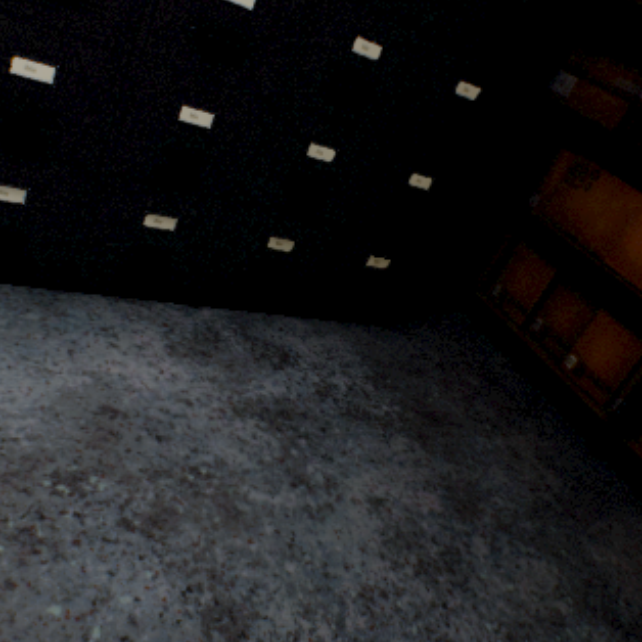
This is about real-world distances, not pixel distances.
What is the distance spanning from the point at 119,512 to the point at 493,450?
48.0 inches

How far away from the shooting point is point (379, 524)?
1593mm

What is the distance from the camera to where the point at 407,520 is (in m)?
1.65

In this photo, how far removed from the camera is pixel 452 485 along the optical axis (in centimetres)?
184

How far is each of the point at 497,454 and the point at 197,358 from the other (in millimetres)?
986

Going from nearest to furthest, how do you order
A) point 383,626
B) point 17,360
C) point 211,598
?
point 211,598 < point 383,626 < point 17,360

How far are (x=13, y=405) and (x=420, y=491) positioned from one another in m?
1.02

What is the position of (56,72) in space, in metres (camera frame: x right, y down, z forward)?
(-0.61, -0.57, 1.49)

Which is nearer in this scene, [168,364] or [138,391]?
[138,391]

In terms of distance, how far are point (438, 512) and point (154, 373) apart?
82 cm

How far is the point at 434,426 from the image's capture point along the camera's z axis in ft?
6.76

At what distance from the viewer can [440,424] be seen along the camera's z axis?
2086 mm

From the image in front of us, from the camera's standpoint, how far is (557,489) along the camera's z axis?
2051mm

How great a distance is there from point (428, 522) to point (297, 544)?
15.8 inches

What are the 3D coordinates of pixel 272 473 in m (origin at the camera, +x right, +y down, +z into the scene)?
(-0.11, 0.36, 1.59)

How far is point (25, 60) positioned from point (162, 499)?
3.32ft

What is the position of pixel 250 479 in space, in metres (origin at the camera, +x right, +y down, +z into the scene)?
(-0.16, 0.37, 1.54)

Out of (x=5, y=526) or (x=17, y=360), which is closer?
(x=5, y=526)

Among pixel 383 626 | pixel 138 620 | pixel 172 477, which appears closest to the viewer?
pixel 138 620

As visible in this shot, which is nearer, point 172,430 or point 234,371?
point 172,430

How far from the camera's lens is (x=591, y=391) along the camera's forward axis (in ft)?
8.05

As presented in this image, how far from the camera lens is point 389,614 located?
138cm

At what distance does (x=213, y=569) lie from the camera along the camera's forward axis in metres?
1.30
